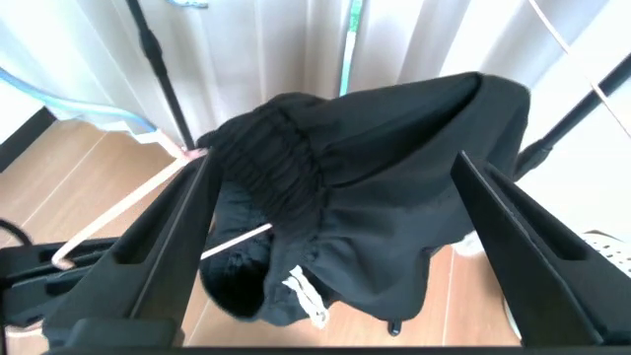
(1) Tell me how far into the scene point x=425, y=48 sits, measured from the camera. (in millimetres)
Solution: 647 mm
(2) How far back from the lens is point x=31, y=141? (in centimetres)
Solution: 147.7 cm
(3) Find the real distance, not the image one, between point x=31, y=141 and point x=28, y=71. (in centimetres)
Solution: 39.0 cm
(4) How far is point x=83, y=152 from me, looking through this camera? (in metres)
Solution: 1.500 m
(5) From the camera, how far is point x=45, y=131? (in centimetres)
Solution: 154.8 cm
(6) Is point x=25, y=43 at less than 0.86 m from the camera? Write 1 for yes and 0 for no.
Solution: 0
